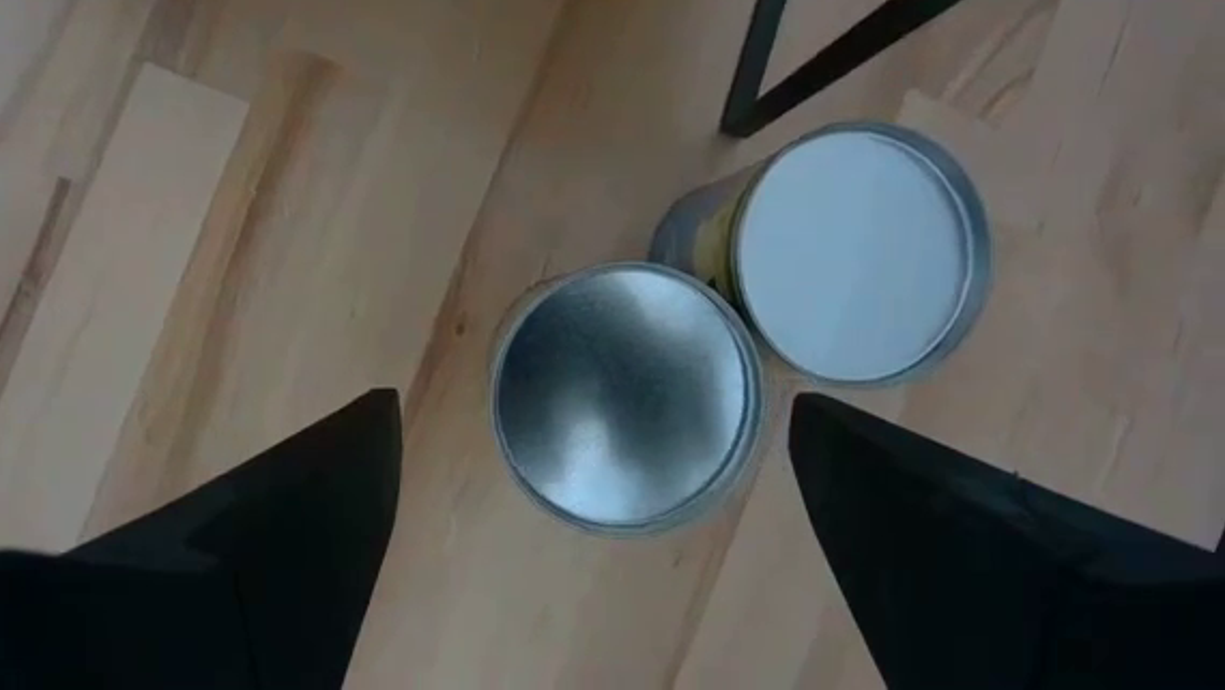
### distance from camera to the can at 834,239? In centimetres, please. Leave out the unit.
17.6

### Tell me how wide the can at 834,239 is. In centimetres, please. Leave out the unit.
7.2

